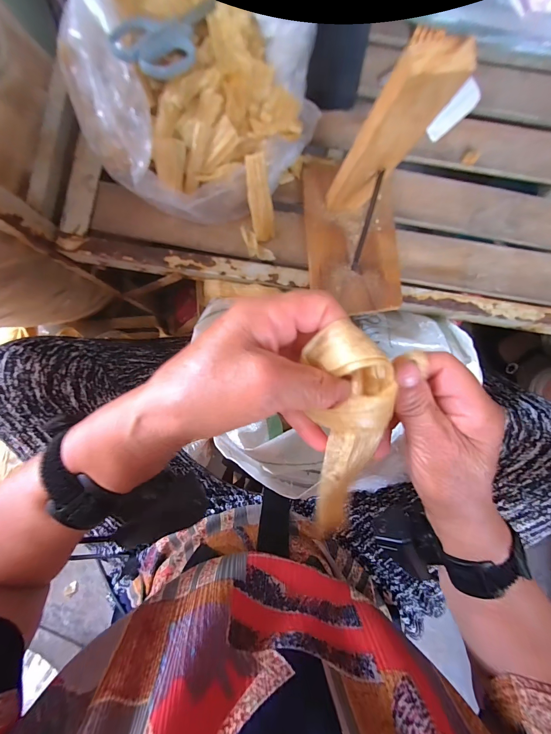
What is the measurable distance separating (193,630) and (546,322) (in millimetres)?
464

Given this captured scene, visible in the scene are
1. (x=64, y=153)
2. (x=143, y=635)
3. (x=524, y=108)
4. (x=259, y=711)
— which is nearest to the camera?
(x=259, y=711)

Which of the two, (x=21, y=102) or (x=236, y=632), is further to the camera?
(x=21, y=102)

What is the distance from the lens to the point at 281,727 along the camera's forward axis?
0.480ft

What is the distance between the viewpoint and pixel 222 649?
182mm

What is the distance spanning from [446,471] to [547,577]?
815mm

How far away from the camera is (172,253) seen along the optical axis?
1.118 ft

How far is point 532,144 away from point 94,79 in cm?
49.2

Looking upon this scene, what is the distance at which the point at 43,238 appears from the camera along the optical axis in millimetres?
322

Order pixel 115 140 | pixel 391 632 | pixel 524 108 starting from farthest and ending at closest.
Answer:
pixel 524 108
pixel 115 140
pixel 391 632

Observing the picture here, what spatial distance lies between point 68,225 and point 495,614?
537 millimetres

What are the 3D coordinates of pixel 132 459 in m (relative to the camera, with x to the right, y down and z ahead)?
(-0.078, 0.051, 0.164)

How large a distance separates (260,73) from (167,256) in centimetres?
20.2

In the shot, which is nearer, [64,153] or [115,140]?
[115,140]

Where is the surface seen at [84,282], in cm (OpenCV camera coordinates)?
(-30.3, -13.3, 47.3)

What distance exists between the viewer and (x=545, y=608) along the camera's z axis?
22.8cm

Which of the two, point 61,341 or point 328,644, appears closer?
point 328,644

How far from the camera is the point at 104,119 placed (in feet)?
0.881

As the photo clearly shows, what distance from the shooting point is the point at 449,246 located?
0.358m

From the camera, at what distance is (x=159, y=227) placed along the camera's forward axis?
0.346 metres

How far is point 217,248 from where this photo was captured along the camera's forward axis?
34.7 centimetres

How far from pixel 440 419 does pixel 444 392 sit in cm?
1.7

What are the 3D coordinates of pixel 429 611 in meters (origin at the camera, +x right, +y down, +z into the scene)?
(0.169, 0.269, 0.328)
